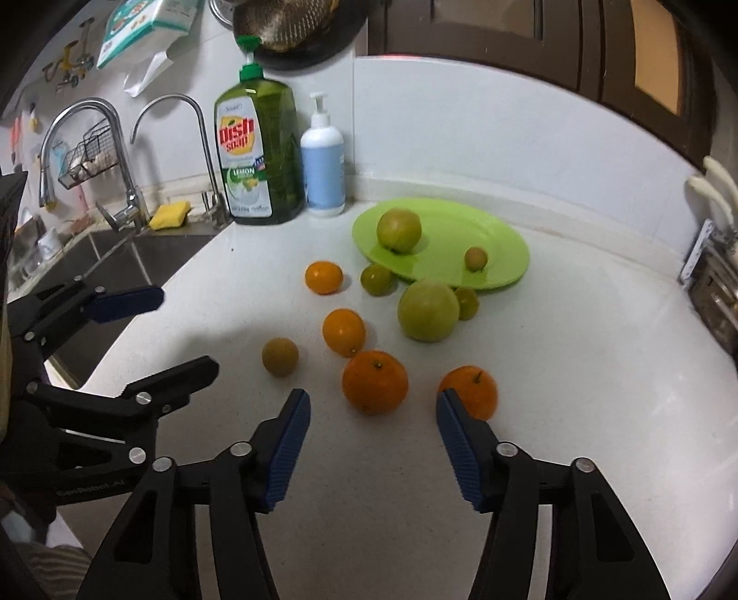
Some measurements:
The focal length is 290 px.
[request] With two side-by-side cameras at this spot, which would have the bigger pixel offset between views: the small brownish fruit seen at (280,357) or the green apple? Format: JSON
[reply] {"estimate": "the small brownish fruit"}
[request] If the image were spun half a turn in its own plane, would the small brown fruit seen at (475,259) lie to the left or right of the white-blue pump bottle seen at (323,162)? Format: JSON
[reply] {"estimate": "left"}
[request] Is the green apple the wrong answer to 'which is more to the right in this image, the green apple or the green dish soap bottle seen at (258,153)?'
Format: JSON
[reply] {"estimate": "no"}
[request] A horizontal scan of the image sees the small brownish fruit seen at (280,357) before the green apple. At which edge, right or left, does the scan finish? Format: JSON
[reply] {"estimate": "right"}
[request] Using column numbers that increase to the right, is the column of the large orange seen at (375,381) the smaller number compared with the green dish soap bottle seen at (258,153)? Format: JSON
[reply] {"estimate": "no"}
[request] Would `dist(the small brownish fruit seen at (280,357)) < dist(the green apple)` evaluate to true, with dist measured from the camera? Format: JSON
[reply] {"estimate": "yes"}
